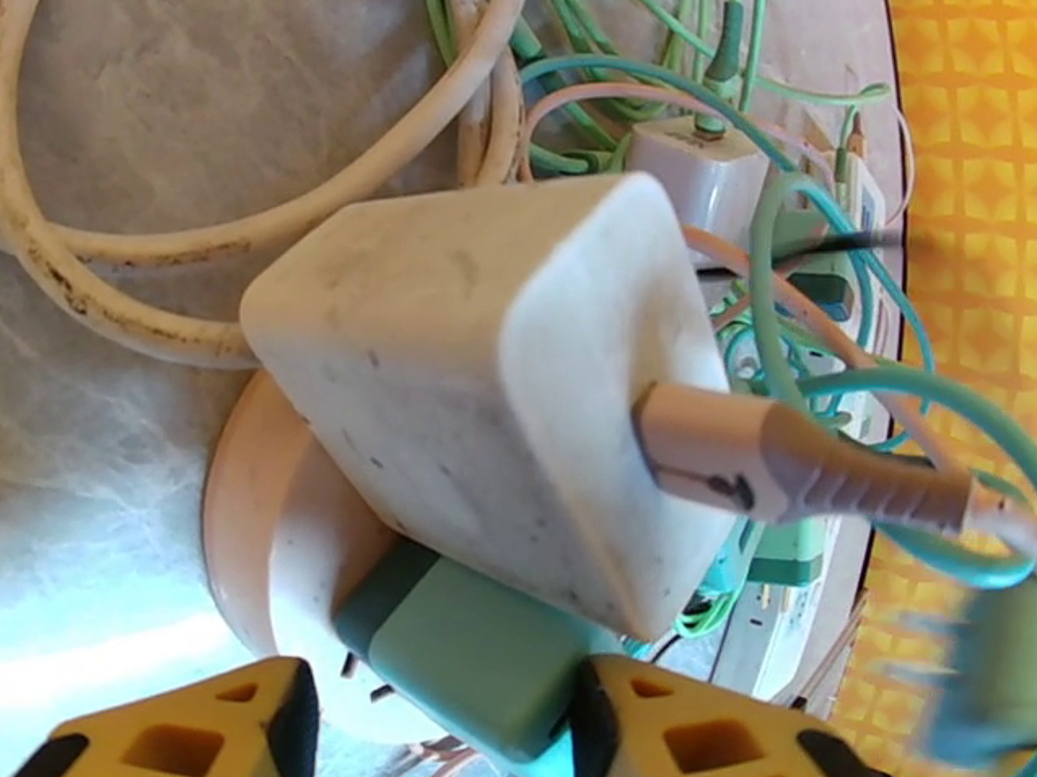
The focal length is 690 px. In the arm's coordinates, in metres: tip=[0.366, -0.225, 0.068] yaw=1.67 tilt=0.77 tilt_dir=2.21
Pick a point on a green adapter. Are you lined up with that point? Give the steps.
Green adapter: at (472, 649)
Spot straight below the gripper: (444, 669)
Gap right in the image ≈ 0.003 m
Gap up in the image ≈ 0.003 m
Image right, in the arm's axes = (cos(yaw), sin(yaw)) = (cos(1.67), sin(1.67)) = (-0.099, 0.995)
Image up, in the arm's axes = (-sin(yaw), cos(yaw)) = (-0.995, -0.099)
Move = gap right * image right + gap up * image up = 0.003 * (-0.099, 0.995) + 0.003 * (-0.995, -0.099) = (-0.003, 0.003) m
Target = tip + move = (0.366, -0.225) + (-0.003, 0.003) = (0.363, -0.222) m
Length of the move = sqrt((-0.003)^2 + 0.003^2) = 0.004 m
Lined up (within 0.02 m)? 0.004 < 0.02, so yes
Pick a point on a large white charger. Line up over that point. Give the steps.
Large white charger: at (472, 381)
Spot straight below the gripper: (444, 669)
Gap right in the image ≈ -0.015 m (measured in the arm's xy plane; from this camera angle, the point appears right of the landing spot)
Gap up in the image ≈ 0.047 m
Image right, in the arm's axes = (cos(yaw), sin(yaw)) = (cos(1.67), sin(1.67)) = (-0.099, 0.995)
Image up, in the arm's axes = (-sin(yaw), cos(yaw)) = (-0.995, -0.099)
Move = gap right * image right + gap up * image up = -0.015 * (-0.099, 0.995) + 0.047 * (-0.995, -0.099) = (-0.045, -0.020) m
Target = tip + move = (0.366, -0.225) + (-0.045, -0.020) = (0.321, -0.245) m
Length of the move = sqrt((-0.045)^2 + (-0.020)^2) = 0.049 m
Lined up before the move (within 0.02 m)? 0.049 >= 0.02, so no
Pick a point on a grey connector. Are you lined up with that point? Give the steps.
Grey connector: at (748, 455)
Spot straight below the gripper: (444, 669)
Gap right in the image ≈ 0.004 m
Gap up in the image ≈ 0.040 m
Image right, in the arm's axes = (cos(yaw), sin(yaw)) = (cos(1.67), sin(1.67)) = (-0.099, 0.995)
Image up, in the arm's axes = (-sin(yaw), cos(yaw)) = (-0.995, -0.099)
Move = gap right * image right + gap up * image up = 0.004 * (-0.099, 0.995) + 0.040 * (-0.995, -0.099) = (-0.040, 0.000) m
Target = tip + move = (0.366, -0.225) + (-0.040, 0.000) = (0.326, -0.225) m
Length of the move = sqrt((-0.040)^2 + 0.000^2) = 0.040 m
Lined up (within 0.02 m)? 0.040 >= 0.02, so no
